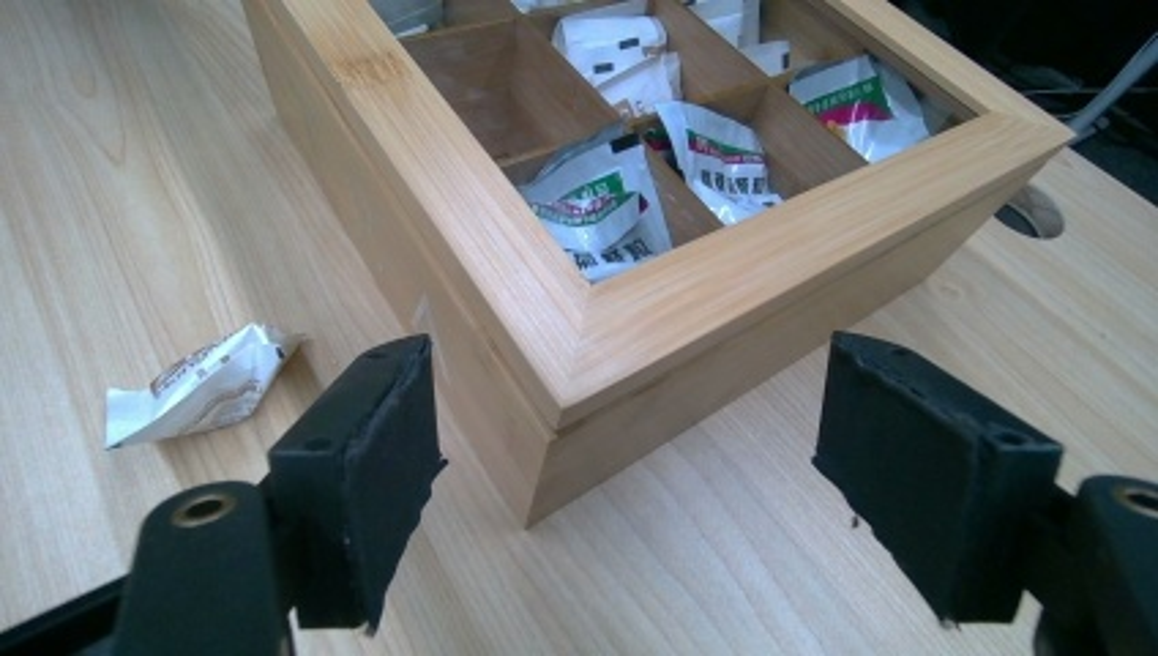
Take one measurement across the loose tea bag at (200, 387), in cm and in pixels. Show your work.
Actual size ≈ 2.5 cm
Edge pixels: (186, 356), (219, 428)
Size in the image = √((219 − 186)² + (428 − 356)²) = 79 px
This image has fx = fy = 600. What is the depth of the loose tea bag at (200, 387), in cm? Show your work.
Distance = focal length × actual size / size in the image = 600 × 2.5 / 79 = 19.0 cm
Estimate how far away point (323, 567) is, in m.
0.066
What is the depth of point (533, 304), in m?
0.134
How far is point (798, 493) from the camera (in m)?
0.216
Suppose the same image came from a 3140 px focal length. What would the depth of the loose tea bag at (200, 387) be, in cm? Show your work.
Distance = focal length × actual size / size in the image = 3140 × 2.5 / 79 = 99.4 cm
